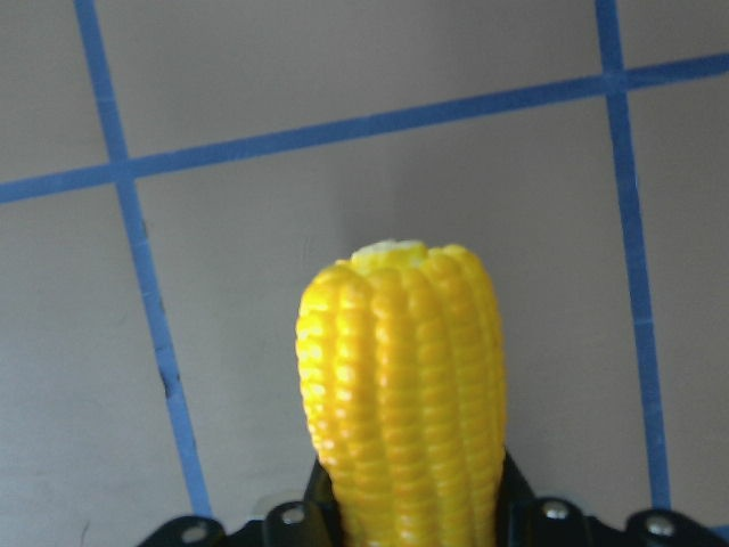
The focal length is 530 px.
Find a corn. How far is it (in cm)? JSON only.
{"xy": [401, 353], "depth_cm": 10.6}
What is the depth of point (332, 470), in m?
0.117
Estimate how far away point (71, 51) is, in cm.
22.9
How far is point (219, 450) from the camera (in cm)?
25.2
